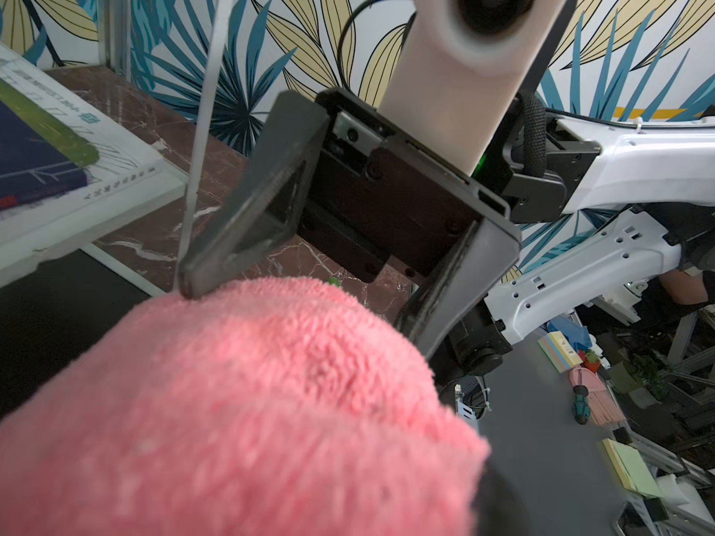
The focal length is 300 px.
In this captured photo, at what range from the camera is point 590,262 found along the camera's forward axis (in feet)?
1.10

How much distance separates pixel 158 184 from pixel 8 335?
19.5 centimetres

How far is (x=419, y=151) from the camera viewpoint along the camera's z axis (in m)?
0.12

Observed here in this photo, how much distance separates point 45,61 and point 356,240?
0.72 meters

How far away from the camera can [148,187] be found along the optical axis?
9.10 inches

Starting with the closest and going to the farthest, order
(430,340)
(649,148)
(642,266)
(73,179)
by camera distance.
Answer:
1. (430,340)
2. (73,179)
3. (649,148)
4. (642,266)

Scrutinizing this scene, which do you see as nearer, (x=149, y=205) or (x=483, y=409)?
(x=149, y=205)

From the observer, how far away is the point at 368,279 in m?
0.16

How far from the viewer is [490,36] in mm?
88

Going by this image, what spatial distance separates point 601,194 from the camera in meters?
0.24

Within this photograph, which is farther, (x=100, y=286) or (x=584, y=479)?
(x=584, y=479)

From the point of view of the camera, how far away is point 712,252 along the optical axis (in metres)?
0.30

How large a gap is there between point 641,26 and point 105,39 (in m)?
0.93

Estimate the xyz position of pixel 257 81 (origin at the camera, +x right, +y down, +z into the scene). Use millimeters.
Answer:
(-198, -348, 600)

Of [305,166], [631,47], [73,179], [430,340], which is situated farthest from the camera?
[631,47]

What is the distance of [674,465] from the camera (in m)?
0.61

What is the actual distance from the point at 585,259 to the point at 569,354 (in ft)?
1.53

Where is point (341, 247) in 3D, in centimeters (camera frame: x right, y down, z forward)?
(-0.8, -1.0, 15.5)

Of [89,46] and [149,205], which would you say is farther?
[89,46]

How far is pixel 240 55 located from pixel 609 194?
2.094 ft

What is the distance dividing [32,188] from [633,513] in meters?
0.84

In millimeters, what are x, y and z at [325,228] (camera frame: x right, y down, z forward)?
(-16, -19, 152)

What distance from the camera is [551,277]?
1.169 ft
